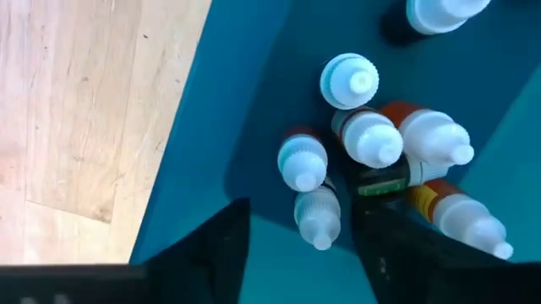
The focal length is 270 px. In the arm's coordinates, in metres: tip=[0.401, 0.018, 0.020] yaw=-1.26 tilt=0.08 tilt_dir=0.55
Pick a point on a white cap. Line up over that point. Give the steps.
White cap: pixel (317, 217)
Spot straight below the gripper: (298, 202)
Error right in the image ≈ 0.006 m
Error up in the image ≈ 0.001 m
Image right, in the arm's axes = (cos(yaw), sin(yaw)) = (cos(-1.26), sin(-1.26)) = (0.306, -0.952)
Image up, in the arm's axes = (-sin(yaw), cos(yaw)) = (0.952, 0.306)
Move = error right × image right + error up × image up = 0.006 × (0.306, -0.952) + 0.001 × (0.952, 0.306) = (0.003, -0.005) m
Target = tip + move = (0.401, 0.018) + (0.003, -0.005) = (0.404, 0.013) m
Length of the move = √(0.003² + (-0.005)²) = 0.006 m
Lined up already (within 0.02 m)? 0.006 < 0.02, so yes
